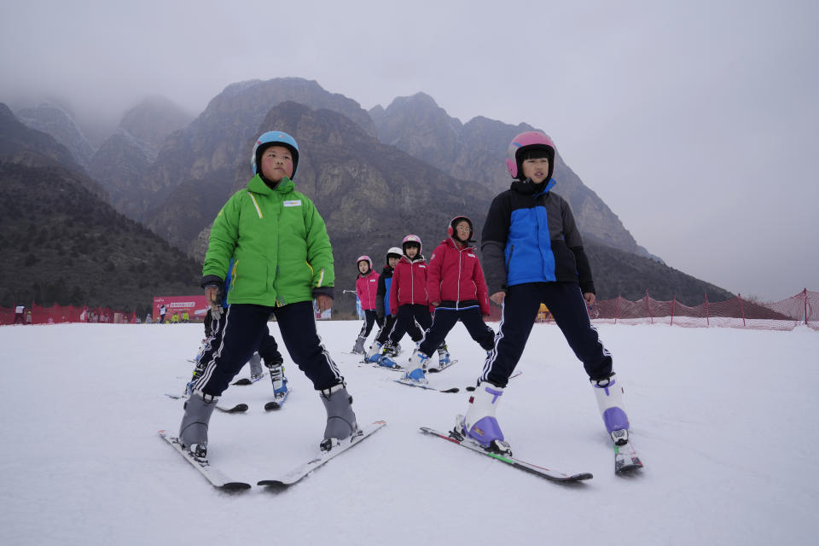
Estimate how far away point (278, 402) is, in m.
3.574
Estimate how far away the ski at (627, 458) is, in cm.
216.6
